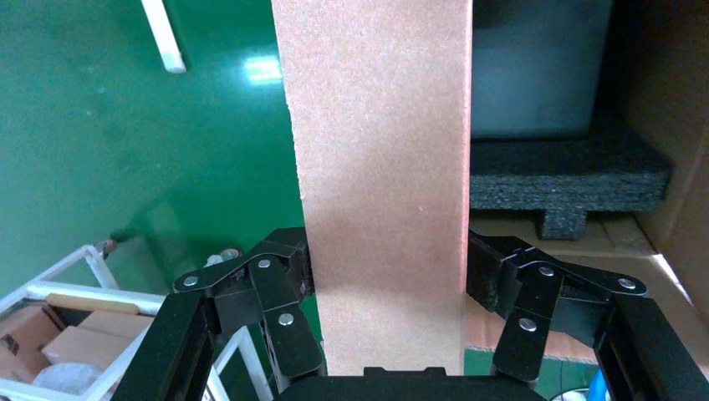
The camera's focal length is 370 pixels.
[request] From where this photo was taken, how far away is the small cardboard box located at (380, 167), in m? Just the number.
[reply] 0.118
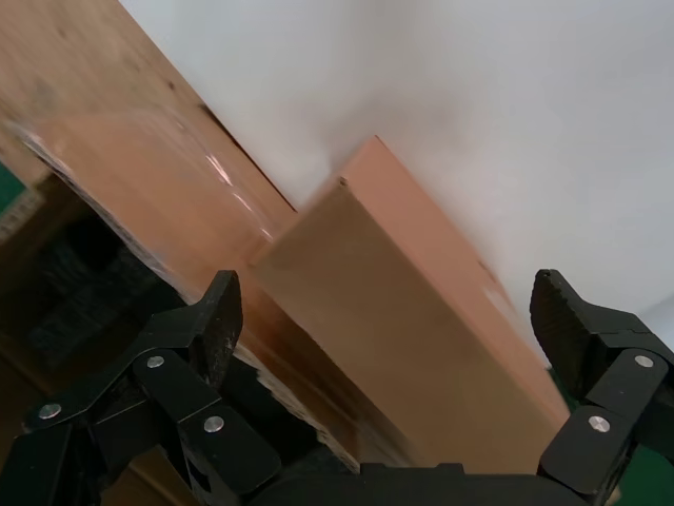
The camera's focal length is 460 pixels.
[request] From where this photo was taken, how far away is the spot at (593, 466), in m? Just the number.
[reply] 0.073
